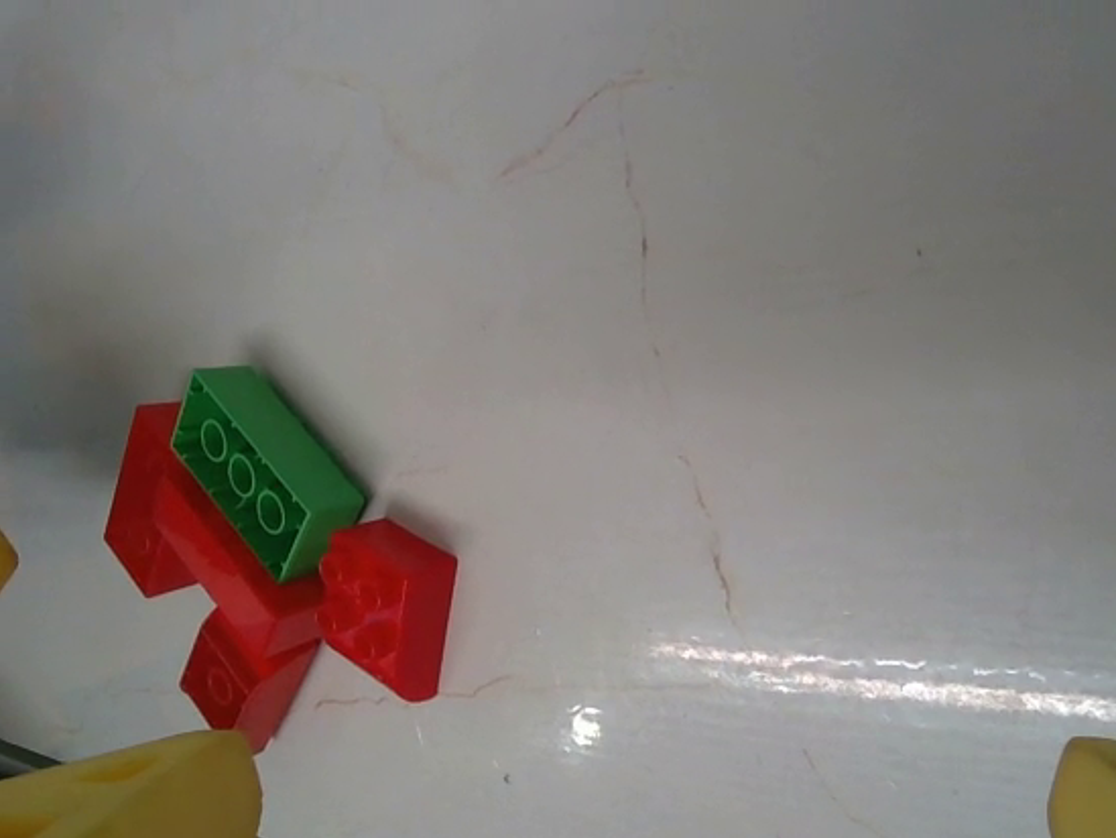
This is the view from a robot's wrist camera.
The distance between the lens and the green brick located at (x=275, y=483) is 23.2 cm.
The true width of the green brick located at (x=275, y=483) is 3.7 cm.
